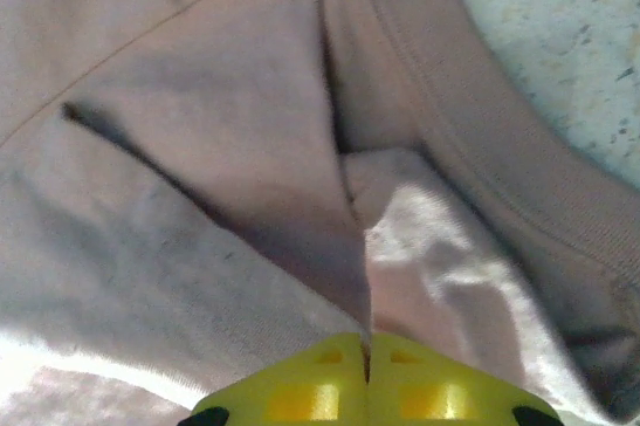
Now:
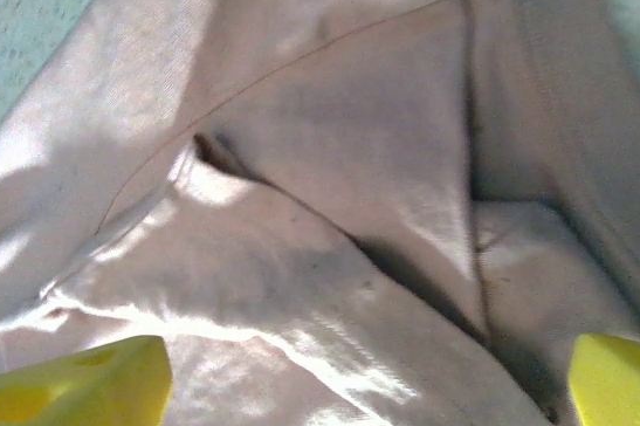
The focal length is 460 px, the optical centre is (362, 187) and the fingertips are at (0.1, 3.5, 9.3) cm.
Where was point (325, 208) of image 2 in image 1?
[199, 178]
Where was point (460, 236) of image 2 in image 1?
[332, 189]
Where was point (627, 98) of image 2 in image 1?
[467, 42]
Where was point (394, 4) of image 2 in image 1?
out of view
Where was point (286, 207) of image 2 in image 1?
[146, 184]
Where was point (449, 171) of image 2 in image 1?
[315, 127]
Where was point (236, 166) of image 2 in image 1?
[101, 142]
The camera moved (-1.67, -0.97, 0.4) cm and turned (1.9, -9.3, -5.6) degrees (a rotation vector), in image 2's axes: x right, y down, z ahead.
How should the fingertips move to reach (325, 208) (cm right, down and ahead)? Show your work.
Match in image 1: (199, 178)
Lens distortion: small
Corrected for the turn = (199, 178) rotated by (-1.9, 9.3, 5.6) degrees = (280, 182)
Parallax in x = 280 - 325 = -45 px
Pixels from centre = 280 - 362 = -82 px
Depth = (focal length * move right - pixels from centre * move ahead) / parallax = (460 * (-1.67) - (-82) * 0.4) / (-45) = (-768.2 - (-32.8)) / (-45) = -735.4 / (-45) = 16.3 cm
Right of the camera = (x - centre x) * depth / focal length = (325 - 362) * 16.3 / 460 = -1.3 cm
Down from the camera = (y - centre y) * depth / focal length = (208 - 187) * 16.3 / 460 = 0.7 cm
Offset = (right, down, depth) - fingertips = (-1.3, 0.7, 16.3) - (0.1, 3.5, 9.3) = (-1.4, -2.8, 7.0) cm
Would the fingertips close on that exact spot? no
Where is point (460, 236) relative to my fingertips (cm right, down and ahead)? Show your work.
Match in image 1: (332, 189)
Lens distortion: small
Corrected for the turn = (332, 189) rotated by (-1.9, 9.3, 5.6) degrees = (406, 205)
Parallax in x = 406 - 460 = -54 px
Pixels from centre = 406 - 362 = 44 px
Depth = (focal length * move right - pixels from centre * move ahead) / parallax = (460 * (-1.67) - 44 * 0.4) / (-54) = (-768.2 - 17.6) / (-54) = -785.8 / (-54) = 14.6 cm
Right of the camera = (x - centre x) * depth / focal length = (460 - 362) * 14.6 / 460 = 3.1 cm
Down from the camera = (y - centre y) * depth / focal length = (236 - 187) * 14.6 / 460 = 1.6 cm
Offset = (right, down, depth) - fingertips = (3.1, 1.6, 14.6) - (0.1, 3.5, 9.3) = (3.0, -1.9, 5.3) cm
Would the fingertips close on that exact spot? no
